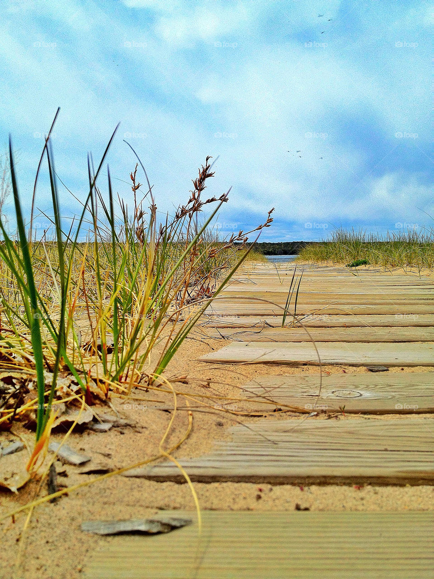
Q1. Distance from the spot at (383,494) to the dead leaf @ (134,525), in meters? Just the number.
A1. 0.160

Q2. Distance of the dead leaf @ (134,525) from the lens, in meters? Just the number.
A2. 0.272

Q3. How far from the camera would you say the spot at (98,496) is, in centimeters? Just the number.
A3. 29.8

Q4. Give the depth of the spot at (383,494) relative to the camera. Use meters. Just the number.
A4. 0.314

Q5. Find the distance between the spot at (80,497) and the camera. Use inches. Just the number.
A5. 11.7

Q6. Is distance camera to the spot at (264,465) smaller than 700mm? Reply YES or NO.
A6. YES

